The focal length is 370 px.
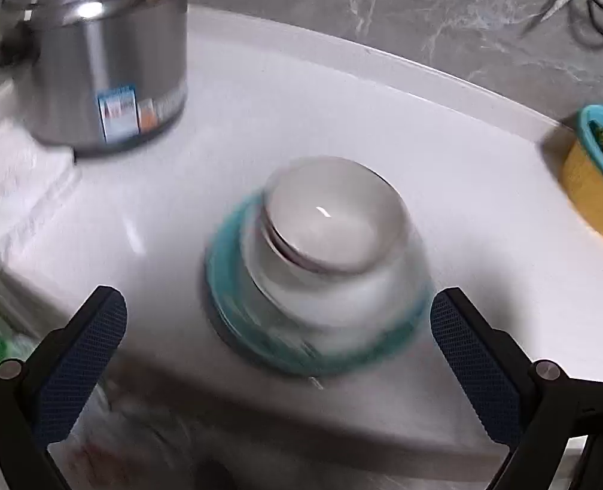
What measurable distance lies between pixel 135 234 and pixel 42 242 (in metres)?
0.101

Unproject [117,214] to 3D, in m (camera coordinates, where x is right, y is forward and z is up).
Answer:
(-0.185, 0.340, 0.026)

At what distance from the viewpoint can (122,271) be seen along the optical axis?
0.307 metres

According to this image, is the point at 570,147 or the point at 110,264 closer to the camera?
the point at 110,264

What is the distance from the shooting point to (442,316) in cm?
11.1

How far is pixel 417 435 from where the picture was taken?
27.1 cm

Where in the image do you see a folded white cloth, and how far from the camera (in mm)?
(2, 185), 296 mm

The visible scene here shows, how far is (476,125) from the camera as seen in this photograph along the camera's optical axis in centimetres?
56.4

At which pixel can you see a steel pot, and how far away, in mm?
[98, 65], 275 mm

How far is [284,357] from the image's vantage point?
0.872ft

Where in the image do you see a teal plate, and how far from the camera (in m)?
(229, 316), 0.265 m

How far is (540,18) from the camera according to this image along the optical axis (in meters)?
0.420

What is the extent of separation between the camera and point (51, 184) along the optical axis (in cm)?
32.4

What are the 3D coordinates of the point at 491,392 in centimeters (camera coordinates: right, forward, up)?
(4.7, 7.9, -3.8)

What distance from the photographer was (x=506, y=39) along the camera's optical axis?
0.471 m

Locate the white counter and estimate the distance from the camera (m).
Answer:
(498, 221), 0.436 m

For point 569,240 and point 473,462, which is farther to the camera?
point 569,240

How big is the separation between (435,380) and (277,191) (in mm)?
217

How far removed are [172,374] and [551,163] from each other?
672 millimetres

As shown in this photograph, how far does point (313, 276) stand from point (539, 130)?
23.19 inches
